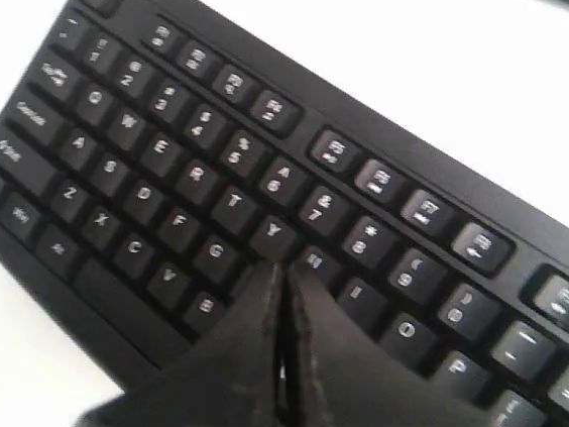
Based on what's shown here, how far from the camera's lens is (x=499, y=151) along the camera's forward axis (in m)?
0.18

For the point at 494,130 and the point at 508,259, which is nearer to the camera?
the point at 508,259

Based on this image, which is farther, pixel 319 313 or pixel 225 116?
pixel 225 116

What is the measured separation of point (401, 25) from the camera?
19.2 cm

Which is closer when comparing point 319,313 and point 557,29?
point 319,313

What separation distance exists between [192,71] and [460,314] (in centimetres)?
13.0

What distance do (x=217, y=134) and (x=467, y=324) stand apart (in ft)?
0.36

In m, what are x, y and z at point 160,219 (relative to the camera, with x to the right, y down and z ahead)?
(-0.048, 0.002, 0.195)

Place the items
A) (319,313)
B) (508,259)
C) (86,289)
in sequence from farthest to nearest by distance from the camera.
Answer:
(86,289) → (508,259) → (319,313)

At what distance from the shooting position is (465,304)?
16.2 cm

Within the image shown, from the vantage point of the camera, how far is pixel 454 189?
16.6 cm

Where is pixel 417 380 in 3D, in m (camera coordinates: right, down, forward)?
(0.018, 0.023, 0.070)

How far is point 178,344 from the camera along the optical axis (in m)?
0.19

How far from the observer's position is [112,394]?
21.8cm

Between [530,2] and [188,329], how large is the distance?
0.18m

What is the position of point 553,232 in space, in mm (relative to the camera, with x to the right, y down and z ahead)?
(84, 6, 159)

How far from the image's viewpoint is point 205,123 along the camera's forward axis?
189mm

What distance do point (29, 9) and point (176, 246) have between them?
5.62 inches

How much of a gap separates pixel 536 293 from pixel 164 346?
0.13m

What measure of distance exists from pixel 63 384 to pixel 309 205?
0.463 ft

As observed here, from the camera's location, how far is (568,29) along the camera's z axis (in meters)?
0.18

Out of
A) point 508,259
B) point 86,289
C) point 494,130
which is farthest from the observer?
point 86,289

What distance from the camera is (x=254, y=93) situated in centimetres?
18.5
